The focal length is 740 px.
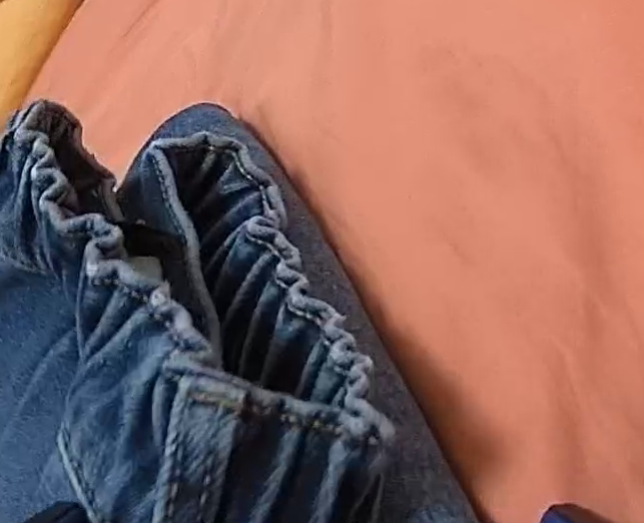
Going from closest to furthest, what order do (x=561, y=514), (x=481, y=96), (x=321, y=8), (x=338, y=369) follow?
(x=561, y=514) → (x=338, y=369) → (x=481, y=96) → (x=321, y=8)

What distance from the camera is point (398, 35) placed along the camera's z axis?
26.1 centimetres

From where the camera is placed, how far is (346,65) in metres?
0.278

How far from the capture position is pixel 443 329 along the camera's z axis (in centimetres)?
20.4

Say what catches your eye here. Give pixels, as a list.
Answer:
- pants (5,341)

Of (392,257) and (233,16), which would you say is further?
(233,16)

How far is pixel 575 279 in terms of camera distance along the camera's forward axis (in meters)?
0.179

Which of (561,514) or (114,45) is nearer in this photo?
(561,514)

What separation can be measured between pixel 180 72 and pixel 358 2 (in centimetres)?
13.2

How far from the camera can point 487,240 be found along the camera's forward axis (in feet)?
0.668

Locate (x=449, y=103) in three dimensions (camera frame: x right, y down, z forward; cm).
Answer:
(4.0, -5.1, 23.2)

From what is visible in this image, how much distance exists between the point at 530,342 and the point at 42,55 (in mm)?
578

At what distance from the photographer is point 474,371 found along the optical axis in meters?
0.192

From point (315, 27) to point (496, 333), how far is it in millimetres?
170

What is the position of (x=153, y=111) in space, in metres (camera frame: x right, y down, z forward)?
(-0.091, -0.082, 0.392)

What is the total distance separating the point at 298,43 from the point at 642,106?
0.168 metres

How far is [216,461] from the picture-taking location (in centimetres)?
12.6

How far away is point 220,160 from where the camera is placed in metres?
0.221
